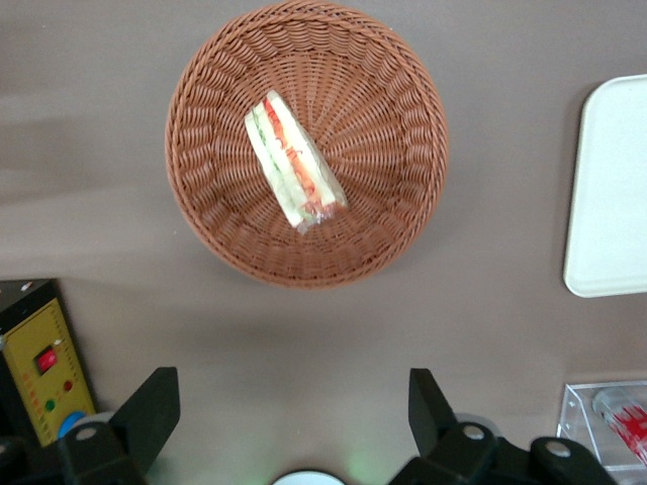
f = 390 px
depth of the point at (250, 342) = 54.7 centimetres.
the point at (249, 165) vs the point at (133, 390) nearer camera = The point at (249, 165).
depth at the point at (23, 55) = 42.1 centimetres.
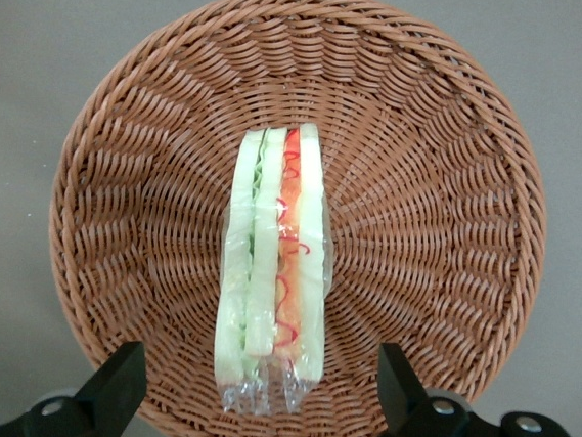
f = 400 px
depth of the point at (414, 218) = 26.7 centimetres.
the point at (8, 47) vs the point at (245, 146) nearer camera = The point at (245, 146).
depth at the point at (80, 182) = 23.6 centimetres.
